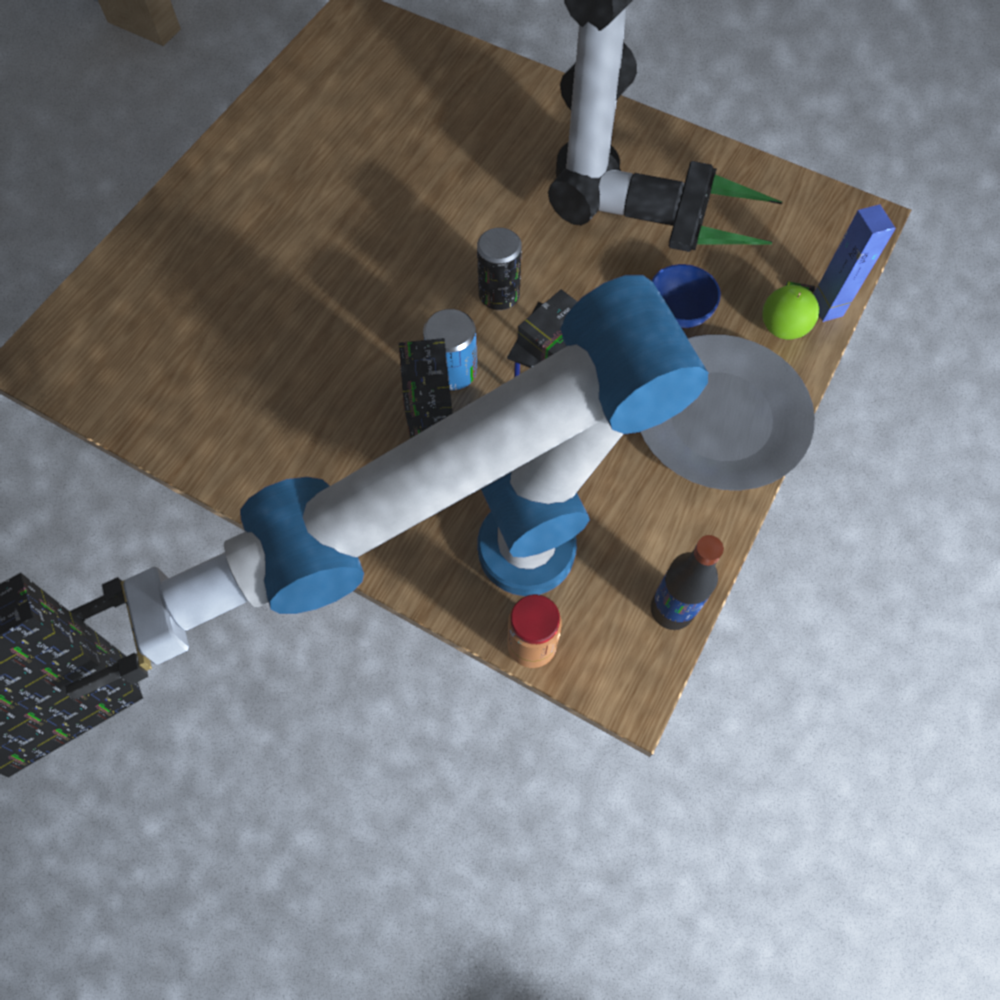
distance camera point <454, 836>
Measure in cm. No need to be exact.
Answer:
170 cm.
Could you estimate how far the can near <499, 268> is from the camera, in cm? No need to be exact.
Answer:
128 cm.
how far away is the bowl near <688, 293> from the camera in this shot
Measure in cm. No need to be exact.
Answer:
138 cm.
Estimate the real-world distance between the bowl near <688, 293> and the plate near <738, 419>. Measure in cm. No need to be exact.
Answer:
23 cm.
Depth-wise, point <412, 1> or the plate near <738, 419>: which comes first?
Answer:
The plate near <738, 419>.
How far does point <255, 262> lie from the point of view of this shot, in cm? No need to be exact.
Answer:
142 cm.
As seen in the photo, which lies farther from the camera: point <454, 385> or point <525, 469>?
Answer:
Point <454, 385>.
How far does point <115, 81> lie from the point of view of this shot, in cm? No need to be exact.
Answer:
254 cm.
